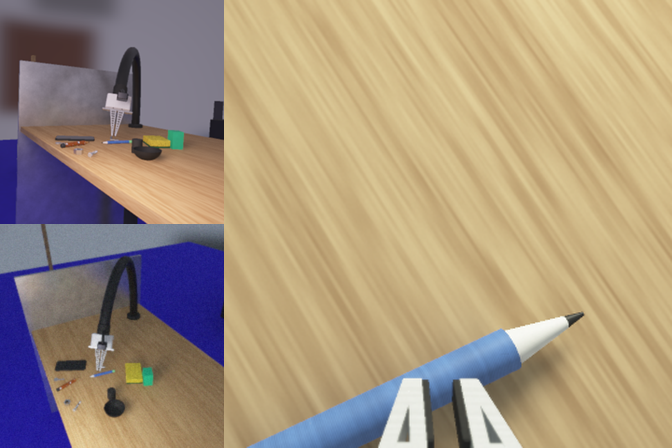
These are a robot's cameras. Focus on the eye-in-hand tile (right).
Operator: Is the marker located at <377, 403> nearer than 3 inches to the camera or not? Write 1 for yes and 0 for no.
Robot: 0
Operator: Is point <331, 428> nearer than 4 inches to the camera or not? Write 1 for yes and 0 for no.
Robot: 0
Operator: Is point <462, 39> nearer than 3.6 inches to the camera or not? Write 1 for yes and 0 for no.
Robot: 0
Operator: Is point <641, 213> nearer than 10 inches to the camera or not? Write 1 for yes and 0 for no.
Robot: 1
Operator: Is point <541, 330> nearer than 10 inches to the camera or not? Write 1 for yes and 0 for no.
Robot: 1
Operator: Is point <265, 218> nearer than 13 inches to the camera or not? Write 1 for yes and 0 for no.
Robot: 1
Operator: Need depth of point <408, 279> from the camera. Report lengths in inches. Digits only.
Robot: 6.5
